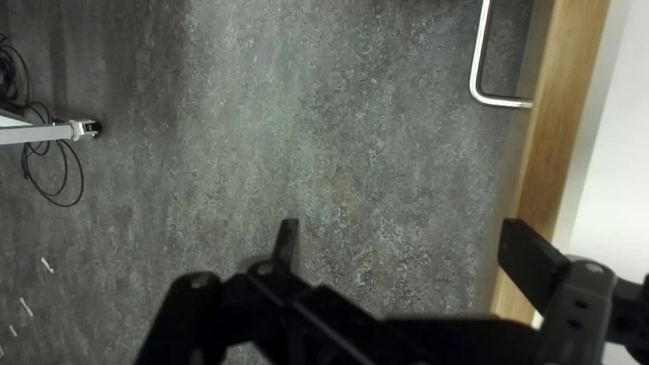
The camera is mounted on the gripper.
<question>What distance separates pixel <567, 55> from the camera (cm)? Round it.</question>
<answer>Around 15 centimeters.</answer>
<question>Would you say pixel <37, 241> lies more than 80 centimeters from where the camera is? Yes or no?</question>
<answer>yes</answer>
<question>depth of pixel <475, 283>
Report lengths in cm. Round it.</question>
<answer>Around 104 centimeters.</answer>
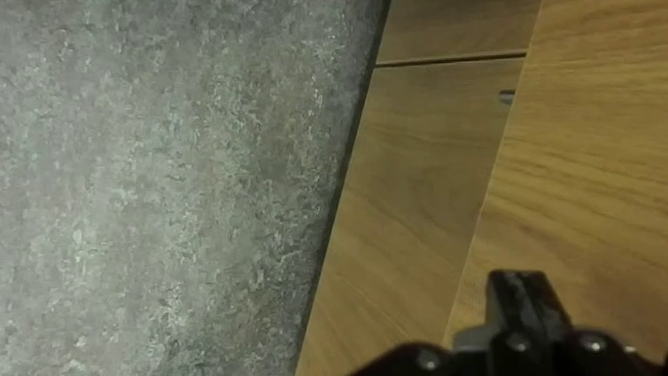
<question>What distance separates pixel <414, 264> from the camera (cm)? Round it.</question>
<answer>Around 60 centimeters.</answer>
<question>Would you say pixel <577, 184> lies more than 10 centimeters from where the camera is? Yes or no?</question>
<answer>yes</answer>
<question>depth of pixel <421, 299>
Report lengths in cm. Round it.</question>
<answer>Around 57 centimeters.</answer>
